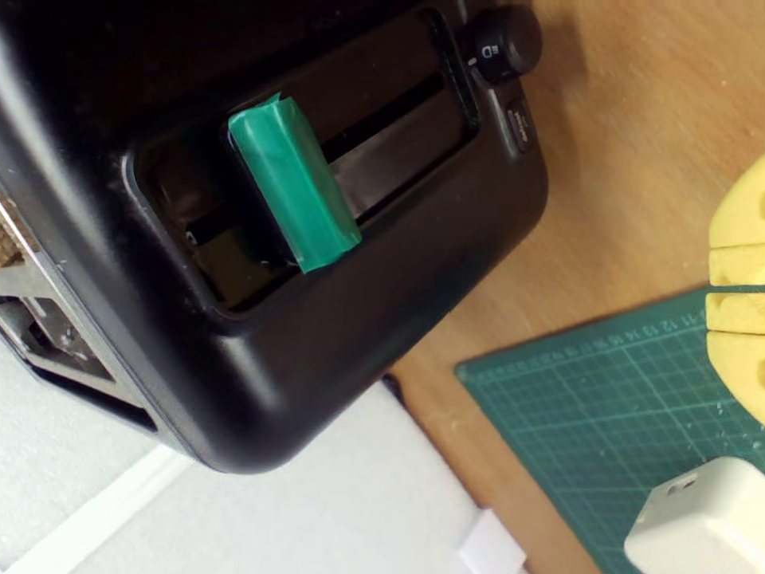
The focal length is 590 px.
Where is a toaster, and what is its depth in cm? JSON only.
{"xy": [87, 199], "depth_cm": 19.6}
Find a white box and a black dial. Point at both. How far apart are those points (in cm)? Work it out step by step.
White box: pixel (733, 521), depth ≈ 39.9 cm
Black dial: pixel (502, 43), depth ≈ 30.3 cm
Difference across the image ≈ 33.0 cm
Depth difference = 39.9 − 30.3 = 9.6 cm
Total distance = √(difference across the image² + depth difference²) = √(33.0² + 9.6²) = 34.4 cm
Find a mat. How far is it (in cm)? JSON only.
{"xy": [606, 383], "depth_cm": 47.6}
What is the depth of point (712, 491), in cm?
41.7
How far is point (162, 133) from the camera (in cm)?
20.6
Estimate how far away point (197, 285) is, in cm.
21.4
